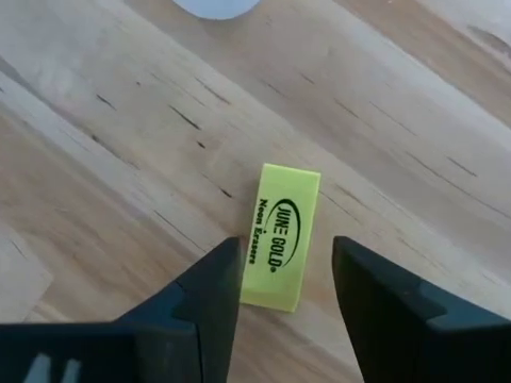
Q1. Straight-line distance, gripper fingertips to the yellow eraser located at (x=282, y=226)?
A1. The separation between the fingertips and the yellow eraser located at (x=282, y=226) measures 0.9 centimeters.

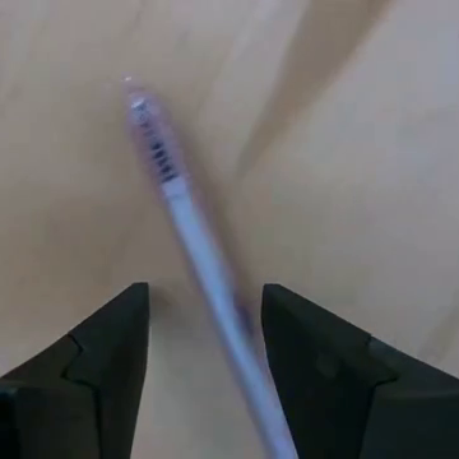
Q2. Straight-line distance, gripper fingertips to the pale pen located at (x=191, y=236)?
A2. The separation between the fingertips and the pale pen located at (x=191, y=236) measures 1.9 centimeters.

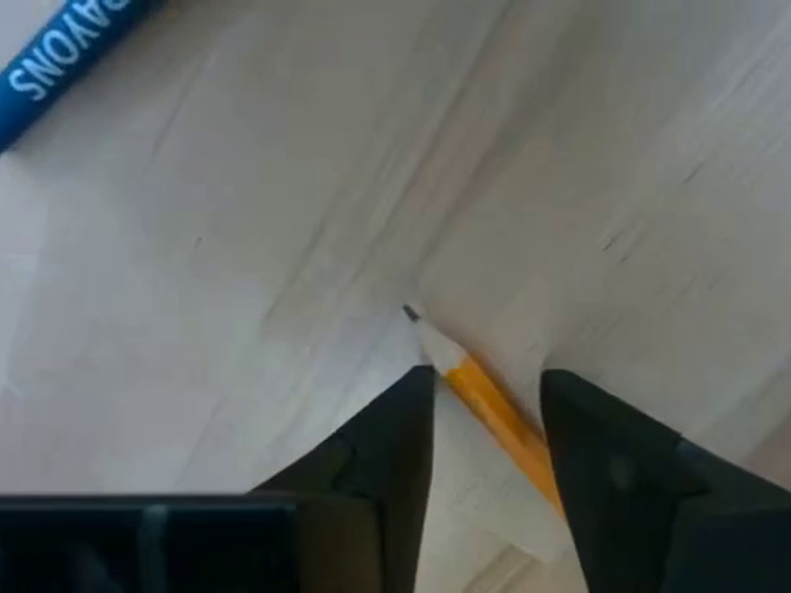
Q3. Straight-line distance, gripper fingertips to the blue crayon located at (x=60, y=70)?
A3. The separation between the fingertips and the blue crayon located at (x=60, y=70) measures 9.7 centimeters.

